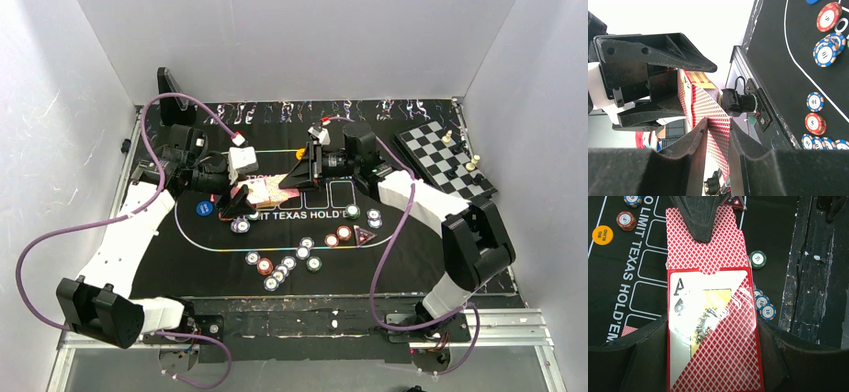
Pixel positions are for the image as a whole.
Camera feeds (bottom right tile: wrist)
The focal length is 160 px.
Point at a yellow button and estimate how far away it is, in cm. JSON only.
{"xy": [602, 235], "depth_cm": 38.1}
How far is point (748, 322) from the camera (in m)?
0.112
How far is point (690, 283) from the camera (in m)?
0.118
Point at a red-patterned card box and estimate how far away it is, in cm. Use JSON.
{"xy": [710, 330], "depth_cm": 11.0}
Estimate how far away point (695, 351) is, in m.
0.062
